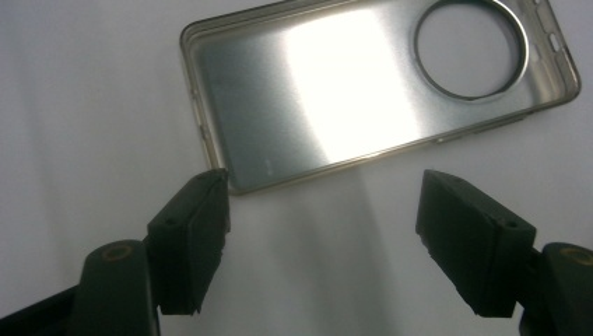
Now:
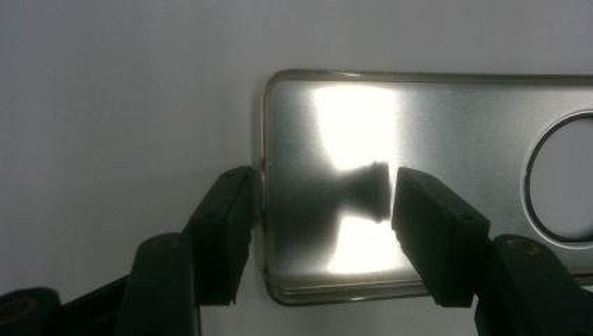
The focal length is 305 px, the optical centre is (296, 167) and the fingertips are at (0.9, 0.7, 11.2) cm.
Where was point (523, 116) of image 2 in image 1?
[392, 17]
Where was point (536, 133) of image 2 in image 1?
[409, 26]
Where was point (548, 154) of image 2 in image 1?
[429, 40]
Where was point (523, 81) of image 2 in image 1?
out of view
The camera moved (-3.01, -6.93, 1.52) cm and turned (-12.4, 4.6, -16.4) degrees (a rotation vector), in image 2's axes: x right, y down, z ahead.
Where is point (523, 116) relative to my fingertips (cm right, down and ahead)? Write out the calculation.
In image 1: (392, 17)
Lens distortion: small
Corrected for the turn = (392, 17) rotated by (12.4, -4.6, 16.4) degrees = (428, -34)
Shift in y = -34 − 116 = -150 px
Pixels from centre = -34 − 167 = -201 px
Depth = (focal length × move down − pixels from centre × move ahead) / shift = (305 × (-6.93) − (-201) × 1.52) / (-150) = (-2113.65 − (-305.52)) / (-150) = -1808.13 / (-150) = 12.1 cm
Right of the camera ≈ 9.2 cm
Down from the camera ≈ -2.0 cm
Offset = (right, down, depth) − fingertips = (9.2, -2.0, 12.1) − (0.9, 0.7, 11.2) = (8.3, -2.7, 0.9) cm
Would closing now pinch that exact spot? no
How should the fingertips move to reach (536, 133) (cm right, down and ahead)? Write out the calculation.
In image 1: (409, 26)
Lens distortion: small
Corrected for the turn = (409, 26) rotated by (12.4, -4.6, 16.4) degrees = (442, -17)
Shift in y = -17 − 133 = -150 px
Pixels from centre = -17 − 167 = -184 px
Depth = (focal length × move down − pixels from centre × move ahead) / shift = (305 × (-6.93) − (-184) × 1.52) / (-150) = (-2113.65 − (-279.68)) / (-150) = -1833.97 / (-150) = 12.2 cm
Right of the camera = (x − centre x) × depth / focal length = (536 − 296) × 12.2 / 305 = 9.6 cm
Down from the camera = (y − centre y) × depth / focal length = (133 − 167) × 12.2 / 305 = -1.4 cm
Offset = (right, down, depth) − fingertips = (9.6, -1.4, 12.2) − (0.9, 0.7, 11.2) = (8.7, -2.1, 1.0) cm
Would closing now pinch that exact spot? no
